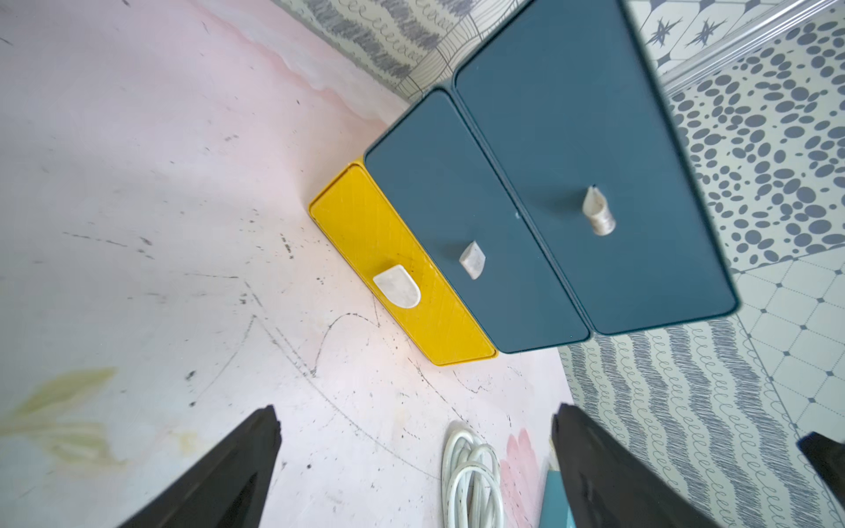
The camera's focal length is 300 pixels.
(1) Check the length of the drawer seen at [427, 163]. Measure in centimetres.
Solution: 17.9
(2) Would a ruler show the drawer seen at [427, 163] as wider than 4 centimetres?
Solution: Yes
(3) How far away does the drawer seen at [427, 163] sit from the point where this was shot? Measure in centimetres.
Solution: 17.9
